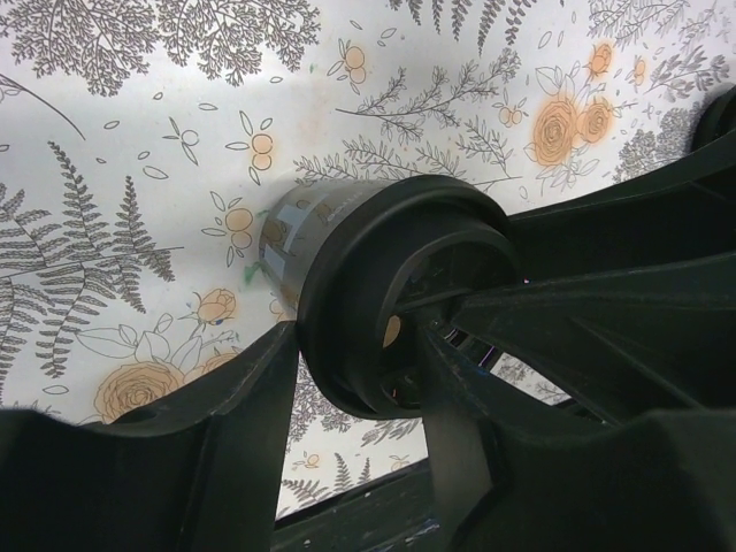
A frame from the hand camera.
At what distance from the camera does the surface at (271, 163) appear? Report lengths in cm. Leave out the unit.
21.2

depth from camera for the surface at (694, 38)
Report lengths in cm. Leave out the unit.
33.2

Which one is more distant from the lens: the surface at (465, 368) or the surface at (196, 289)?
surface at (196, 289)

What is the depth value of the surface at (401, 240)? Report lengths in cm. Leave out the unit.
13.2

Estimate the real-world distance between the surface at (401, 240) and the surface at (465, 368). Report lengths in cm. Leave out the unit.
4.5

